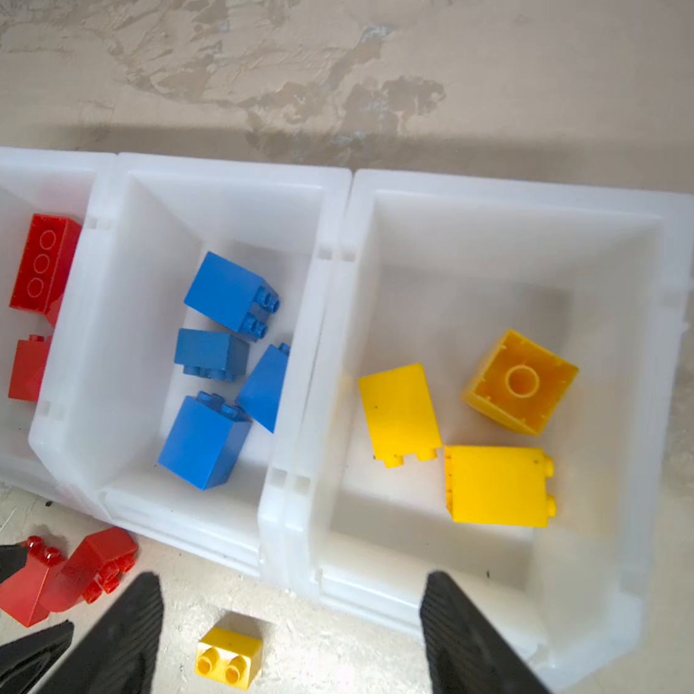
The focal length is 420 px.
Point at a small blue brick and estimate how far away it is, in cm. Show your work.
Pixel: (231, 294)
Endpoints: (195, 276), (269, 315)
Apparent span = sqrt((269 - 195)^2 + (315 - 276)^2) = 84 px
True span ≈ 4.7 cm
Distance = focal length * true span / apparent span = 420 * 4.7 / 84 = 23.5 cm
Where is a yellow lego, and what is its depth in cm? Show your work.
Pixel: (395, 394)
Endpoints: (368, 424), (433, 409)
Apparent span = sqrt((433 - 368)^2 + (424 - 409)^2) = 67 px
True span ≈ 3.1 cm
Distance = focal length * true span / apparent span = 420 * 3.1 / 67 = 19.4 cm
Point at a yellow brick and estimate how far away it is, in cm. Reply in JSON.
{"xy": [515, 392], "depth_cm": 18.6}
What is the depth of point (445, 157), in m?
0.25
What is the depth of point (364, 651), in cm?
22.4
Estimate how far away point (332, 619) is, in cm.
23.1
